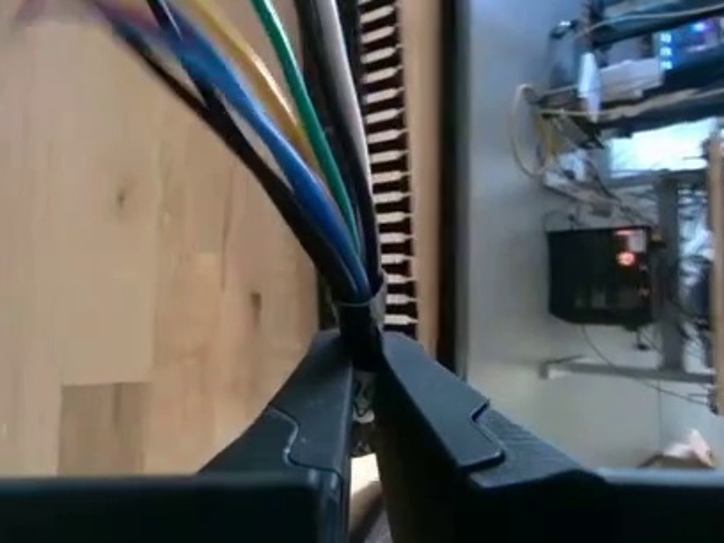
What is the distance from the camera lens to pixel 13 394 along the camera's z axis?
0.23 metres

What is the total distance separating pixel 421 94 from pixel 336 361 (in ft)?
1.44

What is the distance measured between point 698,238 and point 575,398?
3.654 ft

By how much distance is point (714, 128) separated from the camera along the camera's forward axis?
3085mm

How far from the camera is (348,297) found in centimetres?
9.3

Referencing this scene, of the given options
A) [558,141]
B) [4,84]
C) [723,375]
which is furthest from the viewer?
[558,141]

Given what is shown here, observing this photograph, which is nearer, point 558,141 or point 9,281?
point 9,281

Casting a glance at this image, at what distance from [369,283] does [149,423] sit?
227 mm

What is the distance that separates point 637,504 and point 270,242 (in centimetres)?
32.5

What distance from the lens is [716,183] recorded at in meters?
2.73

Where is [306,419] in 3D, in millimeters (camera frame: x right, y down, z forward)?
(-7, 18, 68)

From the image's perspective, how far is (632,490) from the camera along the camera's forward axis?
1.40 inches

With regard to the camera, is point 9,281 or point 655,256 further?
point 655,256

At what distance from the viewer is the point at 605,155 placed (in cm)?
349.4

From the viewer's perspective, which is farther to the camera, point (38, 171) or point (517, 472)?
point (38, 171)

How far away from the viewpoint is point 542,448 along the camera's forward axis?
6.6cm

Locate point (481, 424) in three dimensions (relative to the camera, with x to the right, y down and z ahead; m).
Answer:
(0.014, 0.018, 0.070)

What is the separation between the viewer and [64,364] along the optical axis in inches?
9.71

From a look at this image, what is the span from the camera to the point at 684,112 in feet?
10.02

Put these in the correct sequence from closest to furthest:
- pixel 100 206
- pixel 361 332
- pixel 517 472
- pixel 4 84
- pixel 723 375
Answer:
pixel 517 472 → pixel 361 332 → pixel 4 84 → pixel 100 206 → pixel 723 375

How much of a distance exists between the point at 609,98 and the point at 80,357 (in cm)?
360.0

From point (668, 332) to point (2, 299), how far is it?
3.33m

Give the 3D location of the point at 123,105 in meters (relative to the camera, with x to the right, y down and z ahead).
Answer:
(-0.118, -0.082, 0.272)
